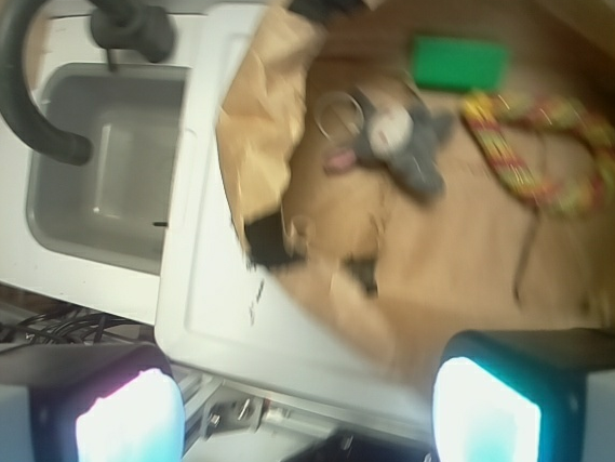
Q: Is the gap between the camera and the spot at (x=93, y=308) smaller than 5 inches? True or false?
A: False
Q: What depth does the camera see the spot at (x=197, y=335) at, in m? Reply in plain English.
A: Relative to the camera, the spot at (x=197, y=335) sits at a depth of 0.282 metres.
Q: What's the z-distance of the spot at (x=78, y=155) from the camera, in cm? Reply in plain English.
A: The spot at (x=78, y=155) is at a depth of 24.2 centimetres.
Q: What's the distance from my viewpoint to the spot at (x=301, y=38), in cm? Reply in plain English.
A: The range from the camera to the spot at (x=301, y=38) is 16.1 centimetres.
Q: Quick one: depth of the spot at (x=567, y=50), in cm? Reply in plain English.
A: Along the camera's viewing axis, the spot at (x=567, y=50) is 22.2 centimetres out.
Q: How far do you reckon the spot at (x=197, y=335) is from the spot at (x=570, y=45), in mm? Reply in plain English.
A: The distance of the spot at (x=197, y=335) from the spot at (x=570, y=45) is about 334 millimetres.
